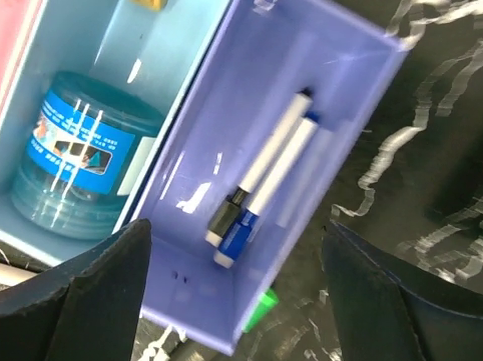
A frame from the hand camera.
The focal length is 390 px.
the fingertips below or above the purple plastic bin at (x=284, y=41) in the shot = below
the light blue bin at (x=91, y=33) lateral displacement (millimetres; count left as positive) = +81
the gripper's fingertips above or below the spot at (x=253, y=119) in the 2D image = below
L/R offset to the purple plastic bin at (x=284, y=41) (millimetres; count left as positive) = -30
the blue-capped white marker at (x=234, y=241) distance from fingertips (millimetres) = 100
